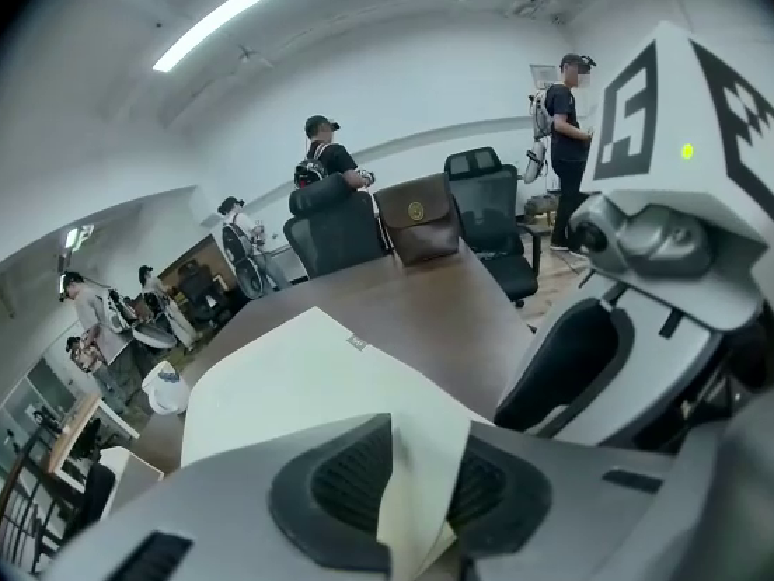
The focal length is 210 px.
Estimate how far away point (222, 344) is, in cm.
47.2
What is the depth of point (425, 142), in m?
2.201
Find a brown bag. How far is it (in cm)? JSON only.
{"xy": [419, 216], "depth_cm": 45.5}
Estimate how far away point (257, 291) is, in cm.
201.4
